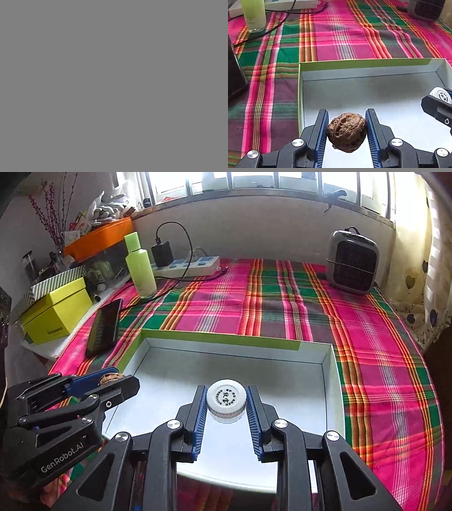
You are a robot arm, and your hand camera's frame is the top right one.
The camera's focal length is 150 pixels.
**What's the actual width across the brown walnut near (x=347, y=132)? Answer in cm. Round it. Just the number.**
3

**How much distance separates the camera from the plaid cloth near (x=346, y=35)? Answer in cm. Round it. Just the number.**
29

**Not the pixel distance, the real one: how far is the power strip near (x=307, y=3) from the brown walnut near (x=347, y=132)? Answer in cm. Round it. Just the number.**
35

